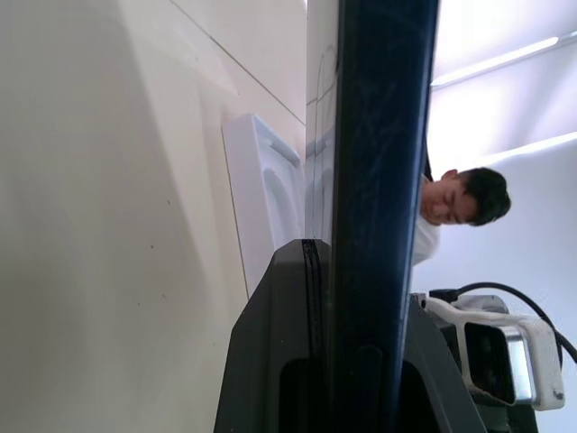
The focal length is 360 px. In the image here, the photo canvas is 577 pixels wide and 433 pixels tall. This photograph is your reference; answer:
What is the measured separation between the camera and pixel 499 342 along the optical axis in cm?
19.2

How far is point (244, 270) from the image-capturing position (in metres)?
0.249

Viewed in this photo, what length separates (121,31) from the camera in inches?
7.37

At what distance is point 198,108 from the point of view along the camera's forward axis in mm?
246

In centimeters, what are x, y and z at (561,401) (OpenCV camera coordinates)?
(14.1, 9.5, 18.1)

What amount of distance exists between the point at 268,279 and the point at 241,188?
0.638ft

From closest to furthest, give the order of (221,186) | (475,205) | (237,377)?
(237,377), (221,186), (475,205)

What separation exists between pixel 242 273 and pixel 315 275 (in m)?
0.181

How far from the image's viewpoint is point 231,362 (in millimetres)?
61

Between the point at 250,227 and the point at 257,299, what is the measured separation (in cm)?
18.9

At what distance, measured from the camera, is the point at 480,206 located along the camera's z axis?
957 mm

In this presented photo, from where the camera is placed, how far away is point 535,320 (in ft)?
0.626

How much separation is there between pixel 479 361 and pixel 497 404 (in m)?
0.028

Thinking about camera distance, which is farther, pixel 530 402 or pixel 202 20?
pixel 202 20

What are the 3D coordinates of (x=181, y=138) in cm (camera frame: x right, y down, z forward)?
(-6.5, -4.9, 21.5)

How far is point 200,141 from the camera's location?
0.777 ft

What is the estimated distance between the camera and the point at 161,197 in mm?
184

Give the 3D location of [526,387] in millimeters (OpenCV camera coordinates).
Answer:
(123, 88, 182)

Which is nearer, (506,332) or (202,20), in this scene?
(506,332)

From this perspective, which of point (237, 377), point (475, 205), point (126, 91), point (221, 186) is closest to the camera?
point (237, 377)

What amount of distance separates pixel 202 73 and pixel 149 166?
119mm

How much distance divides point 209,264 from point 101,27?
13.6cm

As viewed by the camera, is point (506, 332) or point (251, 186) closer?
point (506, 332)
